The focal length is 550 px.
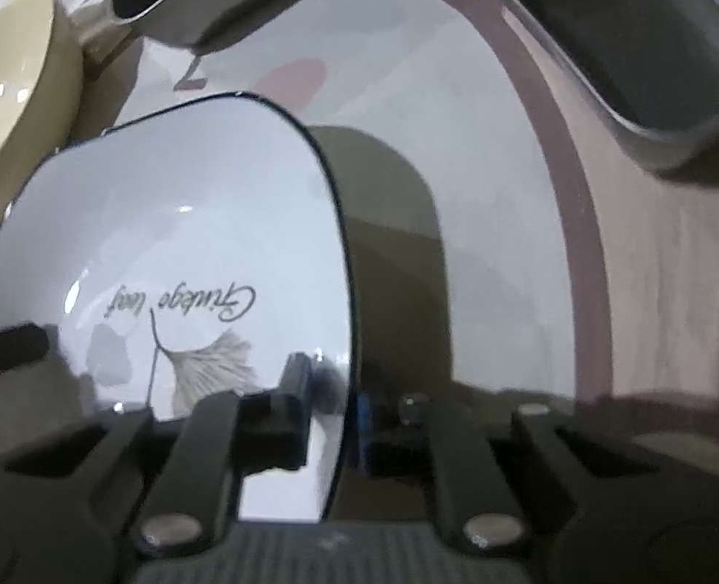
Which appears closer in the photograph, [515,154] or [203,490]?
[203,490]

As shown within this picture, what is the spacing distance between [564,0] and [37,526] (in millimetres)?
218

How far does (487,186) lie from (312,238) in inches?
2.45

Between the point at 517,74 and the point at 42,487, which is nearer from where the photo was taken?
the point at 42,487

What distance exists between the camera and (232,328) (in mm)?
173

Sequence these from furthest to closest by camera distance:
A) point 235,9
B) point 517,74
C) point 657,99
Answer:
point 235,9 > point 517,74 > point 657,99

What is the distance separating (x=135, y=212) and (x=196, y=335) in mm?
54

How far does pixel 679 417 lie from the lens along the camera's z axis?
134mm

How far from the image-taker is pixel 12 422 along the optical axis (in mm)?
180

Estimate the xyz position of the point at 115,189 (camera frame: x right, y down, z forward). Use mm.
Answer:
(-91, -38, 186)

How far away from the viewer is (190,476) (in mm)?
69

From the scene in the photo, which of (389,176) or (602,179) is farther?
(389,176)

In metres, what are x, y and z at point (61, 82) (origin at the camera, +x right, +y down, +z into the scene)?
(-0.155, -0.107, 0.236)

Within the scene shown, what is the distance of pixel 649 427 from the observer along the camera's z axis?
137mm

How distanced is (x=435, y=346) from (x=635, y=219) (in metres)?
0.074

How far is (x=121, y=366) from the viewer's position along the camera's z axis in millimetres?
188

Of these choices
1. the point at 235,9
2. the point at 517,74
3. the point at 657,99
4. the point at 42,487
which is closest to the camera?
the point at 42,487

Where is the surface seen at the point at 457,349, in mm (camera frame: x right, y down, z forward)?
(30, 18, 165)

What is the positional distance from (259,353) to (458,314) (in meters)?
0.063

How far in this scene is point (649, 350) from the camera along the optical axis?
5.57 inches

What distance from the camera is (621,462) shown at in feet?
0.238

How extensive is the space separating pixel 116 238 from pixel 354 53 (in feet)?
0.396

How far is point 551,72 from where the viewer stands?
171mm
